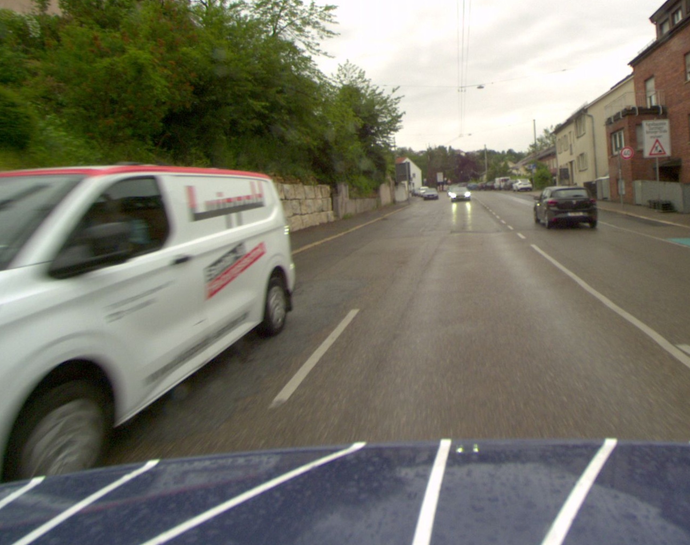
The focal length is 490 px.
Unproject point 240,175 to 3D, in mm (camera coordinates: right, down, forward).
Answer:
(-3624, -3565, 18528)

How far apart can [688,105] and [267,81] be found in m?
19.1

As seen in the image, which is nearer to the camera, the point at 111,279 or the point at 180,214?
the point at 111,279

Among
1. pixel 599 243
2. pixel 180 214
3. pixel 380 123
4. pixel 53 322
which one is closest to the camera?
pixel 53 322

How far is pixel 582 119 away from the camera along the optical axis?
33.2 m

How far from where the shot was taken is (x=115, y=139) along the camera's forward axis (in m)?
12.4

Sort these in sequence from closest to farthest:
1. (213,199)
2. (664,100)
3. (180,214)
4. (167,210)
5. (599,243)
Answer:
(167,210)
(180,214)
(213,199)
(599,243)
(664,100)

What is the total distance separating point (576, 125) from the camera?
3462 centimetres

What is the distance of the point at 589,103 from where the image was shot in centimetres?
3114

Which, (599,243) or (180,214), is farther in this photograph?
(599,243)

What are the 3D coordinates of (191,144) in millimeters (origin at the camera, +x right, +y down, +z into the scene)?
(-4746, -4204, 16649)

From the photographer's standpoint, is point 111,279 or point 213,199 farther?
point 213,199

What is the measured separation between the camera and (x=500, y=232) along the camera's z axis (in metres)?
17.0

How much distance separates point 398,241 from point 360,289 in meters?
7.53

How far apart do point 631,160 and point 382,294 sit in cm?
1830

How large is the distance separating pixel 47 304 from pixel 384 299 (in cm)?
525

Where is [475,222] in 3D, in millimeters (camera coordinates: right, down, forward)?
(6248, -2320, 22451)

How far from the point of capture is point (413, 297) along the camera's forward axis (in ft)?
25.4

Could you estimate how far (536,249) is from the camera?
491 inches

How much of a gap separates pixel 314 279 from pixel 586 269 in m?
5.61

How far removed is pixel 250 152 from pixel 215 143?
2736 millimetres

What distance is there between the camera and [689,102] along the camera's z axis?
19150mm

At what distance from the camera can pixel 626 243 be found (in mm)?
12564
